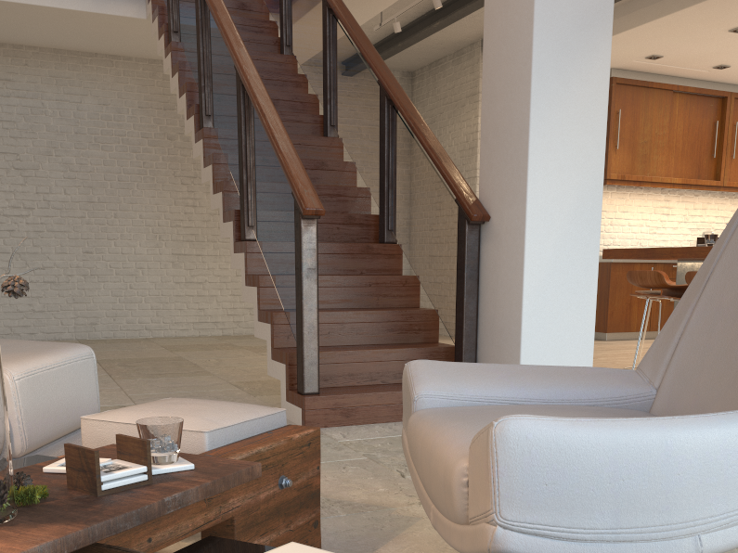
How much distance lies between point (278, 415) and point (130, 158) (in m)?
7.31

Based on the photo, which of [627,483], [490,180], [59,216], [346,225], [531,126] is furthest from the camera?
[59,216]

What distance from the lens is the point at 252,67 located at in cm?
487

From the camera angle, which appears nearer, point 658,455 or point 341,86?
point 658,455

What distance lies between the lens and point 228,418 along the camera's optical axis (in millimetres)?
1989

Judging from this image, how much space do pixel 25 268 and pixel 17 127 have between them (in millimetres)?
1361

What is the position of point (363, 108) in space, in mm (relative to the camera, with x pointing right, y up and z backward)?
(-33, 1075, -5621)

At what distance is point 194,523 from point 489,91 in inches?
124

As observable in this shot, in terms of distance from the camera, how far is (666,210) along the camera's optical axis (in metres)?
9.82

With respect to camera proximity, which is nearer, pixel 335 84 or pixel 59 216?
pixel 335 84

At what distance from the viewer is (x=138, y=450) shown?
57.6 inches

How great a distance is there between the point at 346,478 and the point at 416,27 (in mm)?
6125

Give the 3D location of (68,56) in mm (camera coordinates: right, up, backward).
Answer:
(-2979, 2130, -8698)

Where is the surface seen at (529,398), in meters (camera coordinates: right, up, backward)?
(0.43, -0.32, -2.15)

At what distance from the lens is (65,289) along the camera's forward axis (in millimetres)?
8650

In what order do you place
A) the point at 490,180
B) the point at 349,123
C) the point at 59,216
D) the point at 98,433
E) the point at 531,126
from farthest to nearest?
the point at 59,216 → the point at 349,123 → the point at 490,180 → the point at 531,126 → the point at 98,433

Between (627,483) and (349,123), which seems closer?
(627,483)

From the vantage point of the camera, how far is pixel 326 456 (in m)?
3.32

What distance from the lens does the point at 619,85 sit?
8.96m

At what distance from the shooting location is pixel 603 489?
4.37ft

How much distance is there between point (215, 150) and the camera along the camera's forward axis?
18.8 feet

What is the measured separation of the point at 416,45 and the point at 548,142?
5.35 meters

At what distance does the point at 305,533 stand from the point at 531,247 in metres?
2.28
